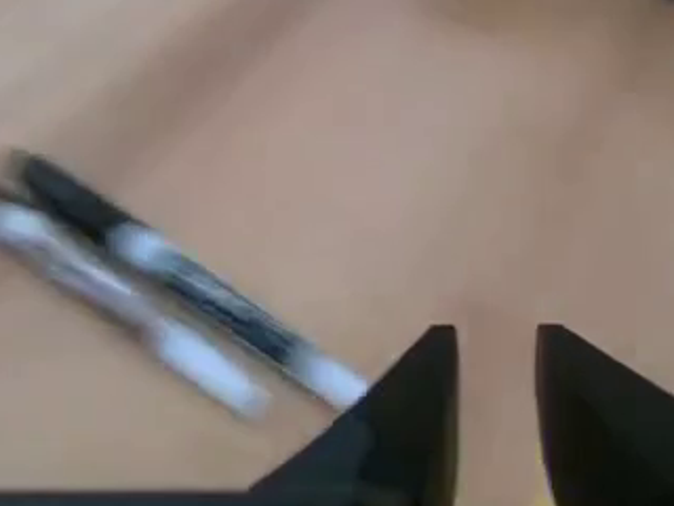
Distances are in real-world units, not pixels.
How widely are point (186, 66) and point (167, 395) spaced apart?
122mm

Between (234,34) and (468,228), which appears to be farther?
(234,34)

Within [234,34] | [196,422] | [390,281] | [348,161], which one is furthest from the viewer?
[234,34]

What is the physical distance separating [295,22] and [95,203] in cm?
10.6

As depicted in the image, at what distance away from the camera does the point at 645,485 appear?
60 millimetres

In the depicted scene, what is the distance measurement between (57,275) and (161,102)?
71 millimetres

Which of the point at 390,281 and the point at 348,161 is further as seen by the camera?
the point at 348,161

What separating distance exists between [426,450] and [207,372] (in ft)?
0.413

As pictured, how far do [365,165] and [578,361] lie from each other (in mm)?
151

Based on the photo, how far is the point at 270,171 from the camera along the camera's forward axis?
228mm

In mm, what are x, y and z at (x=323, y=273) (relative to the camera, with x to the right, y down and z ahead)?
(-3, 6, 208)

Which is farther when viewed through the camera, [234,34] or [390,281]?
[234,34]

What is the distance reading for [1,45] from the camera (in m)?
0.255

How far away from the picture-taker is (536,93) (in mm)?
248

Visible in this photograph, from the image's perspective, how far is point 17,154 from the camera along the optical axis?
0.229 meters

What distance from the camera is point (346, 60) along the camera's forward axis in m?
0.255

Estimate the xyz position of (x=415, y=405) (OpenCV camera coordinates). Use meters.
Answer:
(0.009, 0.017, 0.076)

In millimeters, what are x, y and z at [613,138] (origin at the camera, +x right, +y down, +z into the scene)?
(101, -42, 238)

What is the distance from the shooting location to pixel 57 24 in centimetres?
26.1

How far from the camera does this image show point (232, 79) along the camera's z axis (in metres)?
0.249

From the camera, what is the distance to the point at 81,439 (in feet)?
0.599

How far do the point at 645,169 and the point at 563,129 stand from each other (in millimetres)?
33

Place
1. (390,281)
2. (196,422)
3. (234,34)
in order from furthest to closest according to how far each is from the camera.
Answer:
1. (234,34)
2. (390,281)
3. (196,422)
